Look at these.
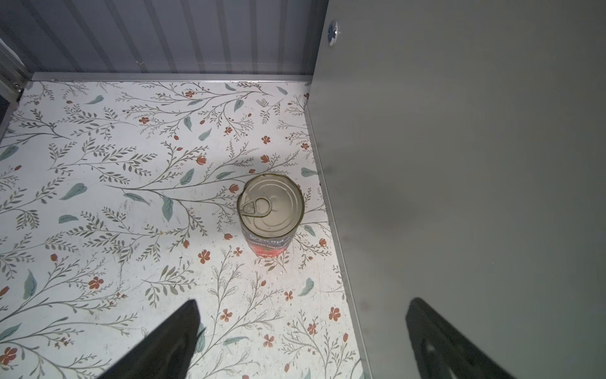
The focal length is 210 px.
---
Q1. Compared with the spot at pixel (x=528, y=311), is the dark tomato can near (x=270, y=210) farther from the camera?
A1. yes

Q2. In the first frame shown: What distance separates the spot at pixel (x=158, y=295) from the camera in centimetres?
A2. roughly 27.3 cm

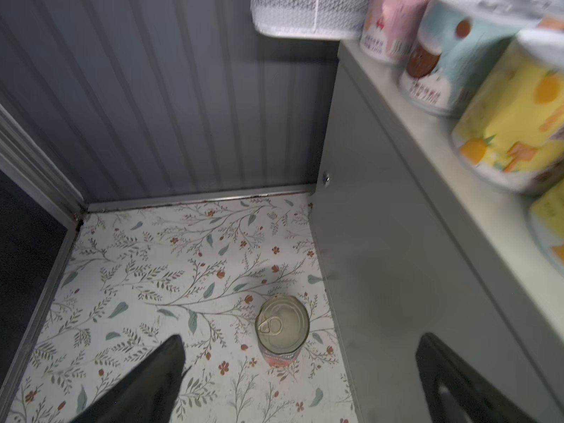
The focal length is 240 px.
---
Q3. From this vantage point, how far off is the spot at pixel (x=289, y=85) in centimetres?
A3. roughly 45.1 cm

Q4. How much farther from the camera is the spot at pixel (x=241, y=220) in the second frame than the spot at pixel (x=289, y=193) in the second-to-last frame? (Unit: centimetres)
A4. 30.5 cm

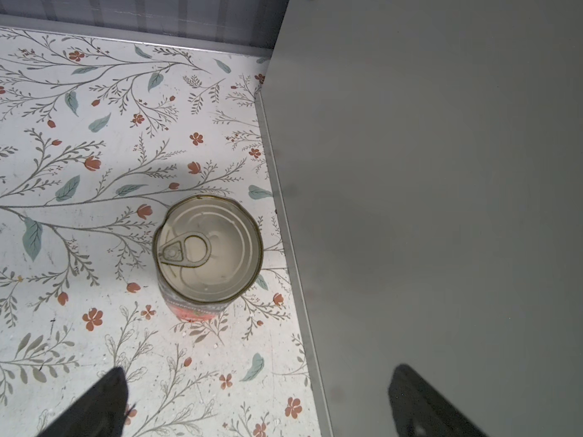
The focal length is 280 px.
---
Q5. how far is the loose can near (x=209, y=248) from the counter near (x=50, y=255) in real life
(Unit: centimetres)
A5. roughly 17.2 cm

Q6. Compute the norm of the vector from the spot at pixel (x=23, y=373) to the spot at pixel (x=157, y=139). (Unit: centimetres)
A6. roughly 24.1 cm

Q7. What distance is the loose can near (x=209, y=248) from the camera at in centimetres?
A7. roughly 18.4 cm

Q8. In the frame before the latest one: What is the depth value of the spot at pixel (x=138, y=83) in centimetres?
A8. roughly 41.8 cm

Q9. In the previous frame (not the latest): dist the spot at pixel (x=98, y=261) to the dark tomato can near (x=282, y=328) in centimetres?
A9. roughly 39.6 cm

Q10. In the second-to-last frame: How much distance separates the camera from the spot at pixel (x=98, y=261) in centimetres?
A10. roughly 48.9 cm

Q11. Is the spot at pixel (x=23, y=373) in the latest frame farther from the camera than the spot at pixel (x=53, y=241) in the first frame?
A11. no

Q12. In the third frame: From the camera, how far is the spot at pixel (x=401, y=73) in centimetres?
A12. roughly 16.8 cm

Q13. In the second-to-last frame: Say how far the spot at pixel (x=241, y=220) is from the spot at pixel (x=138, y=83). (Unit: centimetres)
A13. roughly 29.6 cm

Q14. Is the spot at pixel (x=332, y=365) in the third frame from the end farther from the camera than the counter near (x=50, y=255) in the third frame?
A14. yes

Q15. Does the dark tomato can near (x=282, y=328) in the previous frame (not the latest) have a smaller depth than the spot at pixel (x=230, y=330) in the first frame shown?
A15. no

